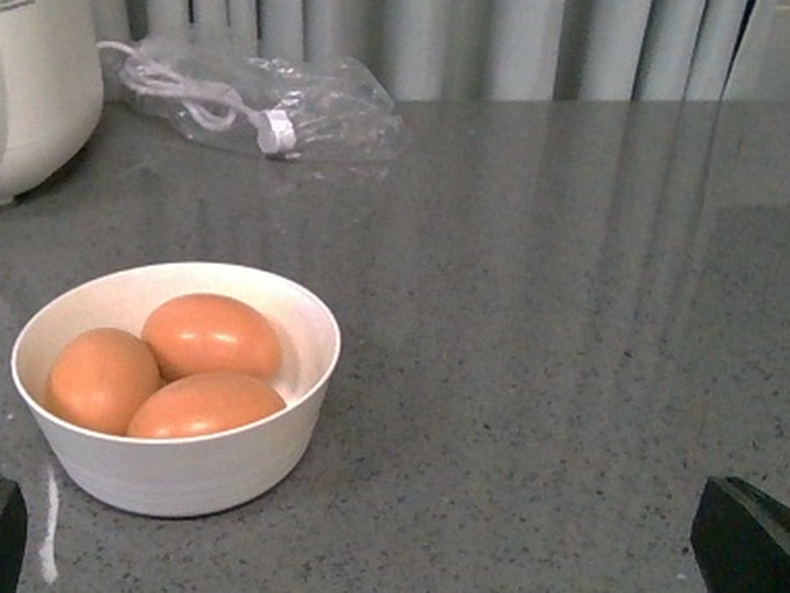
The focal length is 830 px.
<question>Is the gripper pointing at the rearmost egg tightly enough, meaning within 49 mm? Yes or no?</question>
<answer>no</answer>
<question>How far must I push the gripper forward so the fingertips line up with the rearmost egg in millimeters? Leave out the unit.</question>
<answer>196</answer>
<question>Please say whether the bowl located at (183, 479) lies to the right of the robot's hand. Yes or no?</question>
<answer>no</answer>
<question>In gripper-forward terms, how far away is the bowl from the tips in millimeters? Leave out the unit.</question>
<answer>129</answer>
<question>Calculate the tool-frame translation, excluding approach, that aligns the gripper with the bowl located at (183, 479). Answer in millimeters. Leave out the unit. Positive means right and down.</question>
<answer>(-39, 110)</answer>
